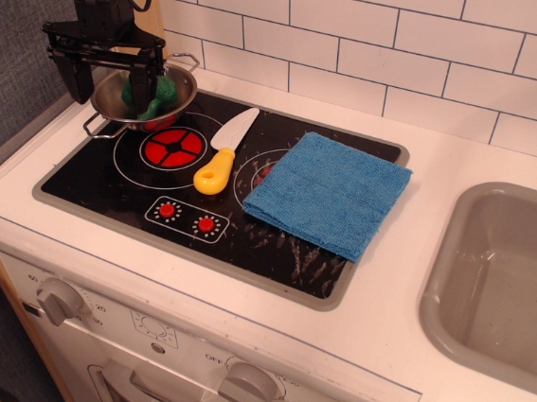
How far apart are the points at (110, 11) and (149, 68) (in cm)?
5.3
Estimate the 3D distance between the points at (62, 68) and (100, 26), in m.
0.06
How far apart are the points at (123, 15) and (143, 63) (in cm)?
4.3
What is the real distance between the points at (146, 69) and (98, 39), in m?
0.04
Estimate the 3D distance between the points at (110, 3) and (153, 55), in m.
0.06
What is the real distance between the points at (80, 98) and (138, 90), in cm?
6.1
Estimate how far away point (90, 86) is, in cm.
51.5
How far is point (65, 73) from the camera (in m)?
0.48
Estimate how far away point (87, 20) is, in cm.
44.6
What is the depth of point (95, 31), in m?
0.45
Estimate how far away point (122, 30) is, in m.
0.47
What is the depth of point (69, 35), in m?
0.46
